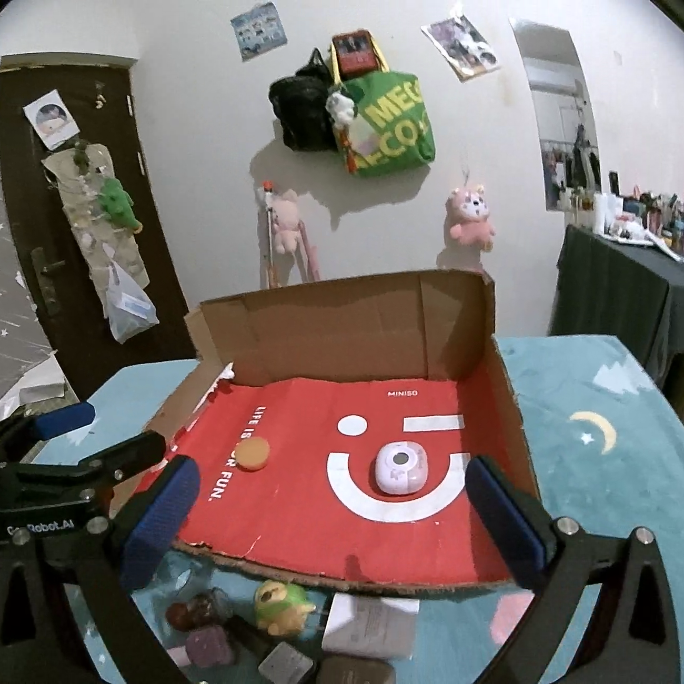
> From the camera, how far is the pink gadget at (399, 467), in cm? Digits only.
25.6
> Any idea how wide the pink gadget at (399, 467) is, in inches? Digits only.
1.8
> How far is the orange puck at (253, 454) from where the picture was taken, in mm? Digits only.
310
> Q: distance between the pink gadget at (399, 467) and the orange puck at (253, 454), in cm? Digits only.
14.6
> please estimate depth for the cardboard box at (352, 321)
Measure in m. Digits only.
0.368
